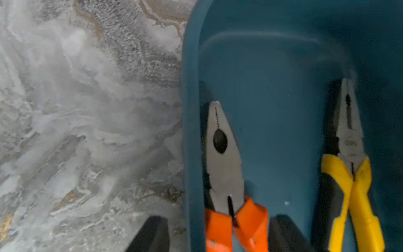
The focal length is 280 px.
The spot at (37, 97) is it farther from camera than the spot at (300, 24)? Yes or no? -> no
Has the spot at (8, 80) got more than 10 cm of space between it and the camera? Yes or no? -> yes
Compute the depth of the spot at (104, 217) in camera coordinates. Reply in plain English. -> From the lens, the spot at (104, 217) is about 15.8 cm away.
